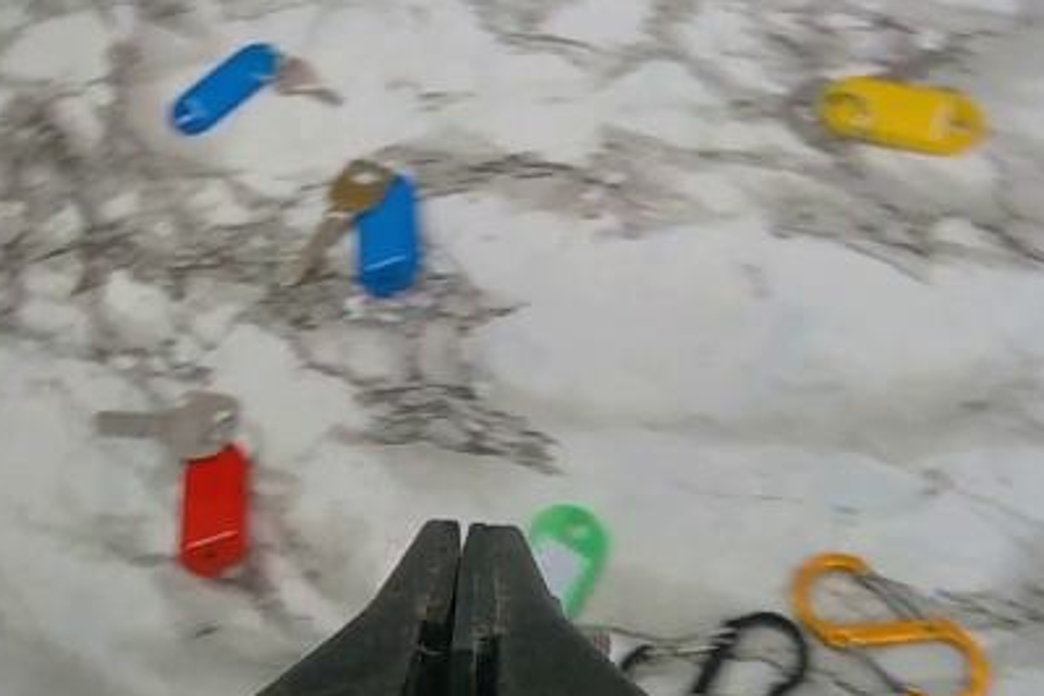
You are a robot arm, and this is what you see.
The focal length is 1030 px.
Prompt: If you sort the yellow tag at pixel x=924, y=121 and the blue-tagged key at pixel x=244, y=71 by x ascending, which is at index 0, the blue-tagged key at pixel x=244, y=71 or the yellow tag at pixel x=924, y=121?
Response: The blue-tagged key

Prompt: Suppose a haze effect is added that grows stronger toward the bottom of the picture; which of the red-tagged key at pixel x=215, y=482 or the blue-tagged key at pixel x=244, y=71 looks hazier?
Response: The red-tagged key

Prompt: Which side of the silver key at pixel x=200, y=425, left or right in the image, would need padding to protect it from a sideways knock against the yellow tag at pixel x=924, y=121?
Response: Right

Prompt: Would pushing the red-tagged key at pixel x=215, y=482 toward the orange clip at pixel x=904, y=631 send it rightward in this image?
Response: Yes

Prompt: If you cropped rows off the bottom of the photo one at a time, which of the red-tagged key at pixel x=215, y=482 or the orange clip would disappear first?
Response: The orange clip

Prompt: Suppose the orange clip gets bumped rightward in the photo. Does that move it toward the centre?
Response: No

